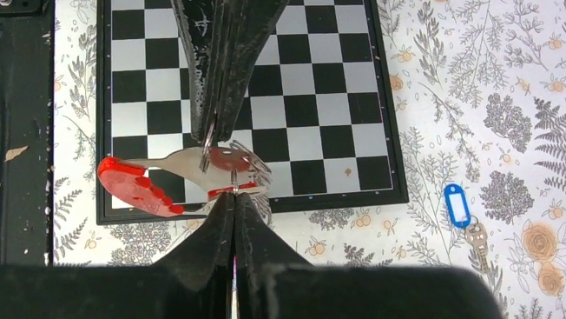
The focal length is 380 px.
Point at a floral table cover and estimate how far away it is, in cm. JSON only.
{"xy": [490, 13], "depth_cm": 46.9}
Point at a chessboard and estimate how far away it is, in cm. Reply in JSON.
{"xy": [316, 124], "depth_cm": 39.9}
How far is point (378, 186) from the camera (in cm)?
39.1
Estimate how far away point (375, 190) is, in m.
0.39
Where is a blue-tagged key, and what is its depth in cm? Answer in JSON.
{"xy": [459, 215], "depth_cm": 40.9}
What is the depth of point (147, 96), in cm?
39.0
